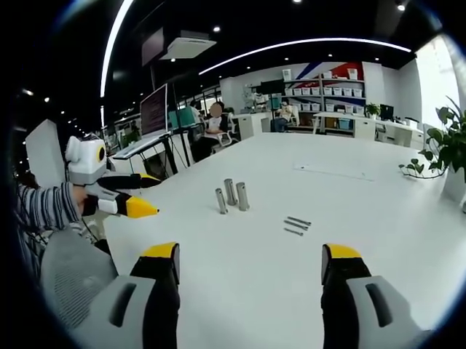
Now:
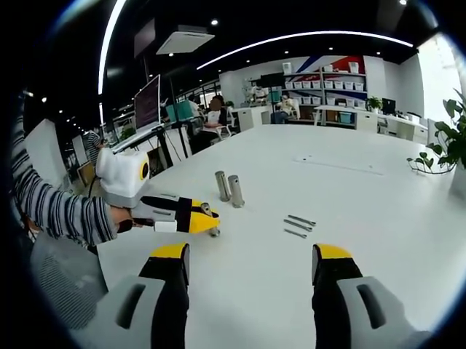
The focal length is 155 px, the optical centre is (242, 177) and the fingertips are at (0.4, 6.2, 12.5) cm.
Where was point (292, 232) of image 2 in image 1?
[291, 230]
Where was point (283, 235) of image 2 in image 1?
[283, 234]
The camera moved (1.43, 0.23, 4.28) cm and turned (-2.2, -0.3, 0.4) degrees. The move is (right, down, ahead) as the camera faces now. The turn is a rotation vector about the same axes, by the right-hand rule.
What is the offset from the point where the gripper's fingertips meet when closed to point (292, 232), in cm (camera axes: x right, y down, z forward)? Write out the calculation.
Same point in image 1: (291, 230)
Lens distortion: small
Without the rotation = (291, 230) rotated by (2.2, 0.3, -0.4) degrees = (292, 223)
Shift in y = 223 - 232 = -9 px, too small to triangulate
Estimated depth ≈ 22.7 cm
Right of the camera ≈ 7.9 cm
Down from the camera ≈ 8.7 cm
From the fingertips = (right, down, depth) - fingertips = (7.9, 8.7, 22.7) - (0.4, 6.2, 12.5) = (7.5, 2.5, 10.2) cm
Between the fingers? no
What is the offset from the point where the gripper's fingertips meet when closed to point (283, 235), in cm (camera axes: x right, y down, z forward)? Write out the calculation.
Same point in image 1: (283, 234)
Lens distortion: small
Without the rotation = (283, 234) rotated by (2.2, 0.3, -0.4) degrees = (284, 227)
Shift in y = 227 - 235 = -8 px, too small to triangulate
Estimated depth ≈ 22.6 cm
Right of the camera ≈ 6.4 cm
Down from the camera ≈ 9.1 cm
From the fingertips = (right, down, depth) - fingertips = (6.4, 9.1, 22.6) - (0.4, 6.2, 12.5) = (6.0, 2.9, 10.1) cm
Between the fingers? no
